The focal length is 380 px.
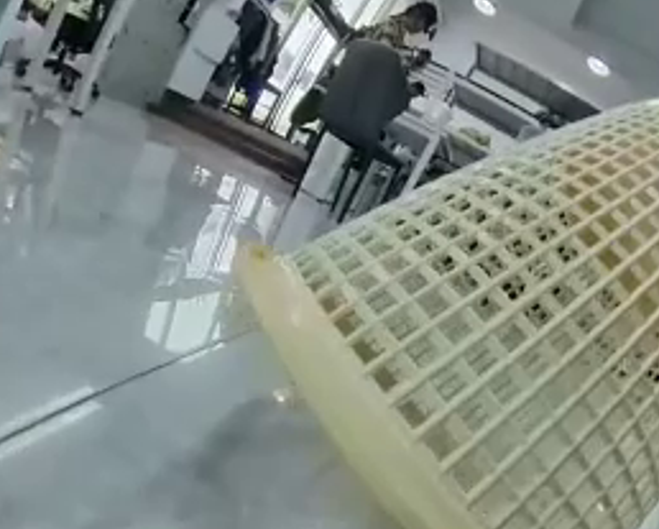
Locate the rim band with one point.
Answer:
(394, 458)

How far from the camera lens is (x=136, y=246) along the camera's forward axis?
59.3 cm

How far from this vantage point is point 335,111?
1919 millimetres

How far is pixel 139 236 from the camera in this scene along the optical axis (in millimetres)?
639

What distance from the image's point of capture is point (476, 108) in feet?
11.26

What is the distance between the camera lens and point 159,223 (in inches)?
29.30

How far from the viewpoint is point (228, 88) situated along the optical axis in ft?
17.52

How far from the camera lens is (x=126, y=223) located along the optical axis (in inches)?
26.29

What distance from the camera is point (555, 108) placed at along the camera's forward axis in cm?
321.5
